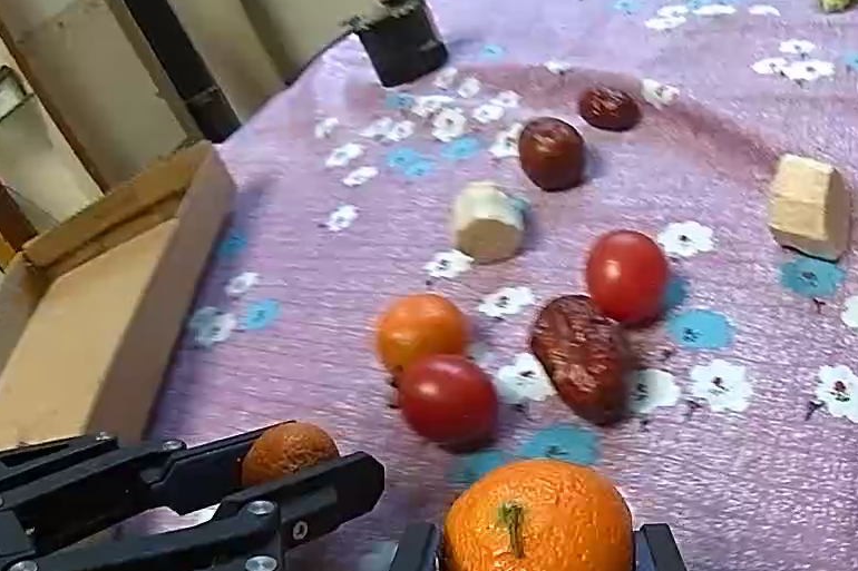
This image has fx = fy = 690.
Input: I'm trying to tell which is farther from the camera, the orange at (536, 551) or the wrinkled red date at (579, 345). Tell me briefly.
Output: The wrinkled red date is the farther one.
Input: 4 cm wide hole, the wrinkled red date at (579, 345) pass or not
Output: yep
